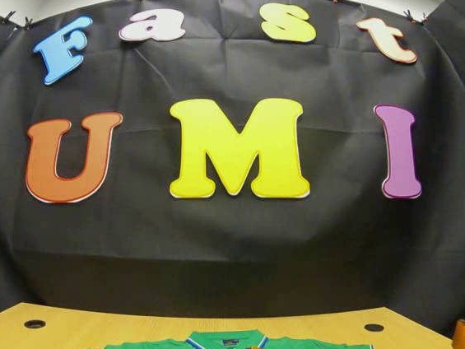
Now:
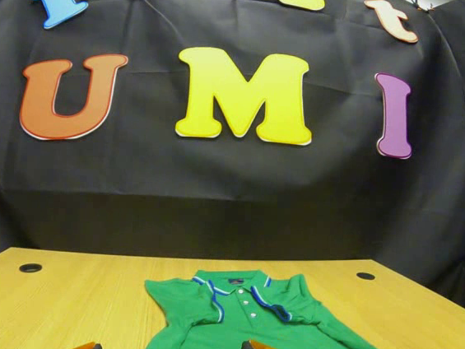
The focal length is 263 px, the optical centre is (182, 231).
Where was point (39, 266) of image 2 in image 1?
[42, 322]
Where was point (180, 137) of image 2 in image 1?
[175, 199]
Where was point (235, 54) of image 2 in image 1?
[226, 104]
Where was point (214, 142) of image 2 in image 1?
[209, 202]
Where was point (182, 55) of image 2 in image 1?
[173, 110]
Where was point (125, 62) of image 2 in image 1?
[120, 121]
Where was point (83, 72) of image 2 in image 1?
[81, 133]
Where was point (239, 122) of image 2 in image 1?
[233, 178]
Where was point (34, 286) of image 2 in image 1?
[35, 341]
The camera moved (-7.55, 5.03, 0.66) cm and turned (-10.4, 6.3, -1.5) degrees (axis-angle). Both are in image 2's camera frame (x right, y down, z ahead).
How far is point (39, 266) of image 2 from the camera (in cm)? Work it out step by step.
In image 1: (42, 322)
Lens distortion: too large to triangulate
Depth by eye ≈ 52.8 cm
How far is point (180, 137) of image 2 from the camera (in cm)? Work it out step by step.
In image 1: (175, 199)
Lens distortion: too large to triangulate
Depth by eye ≈ 57.5 cm
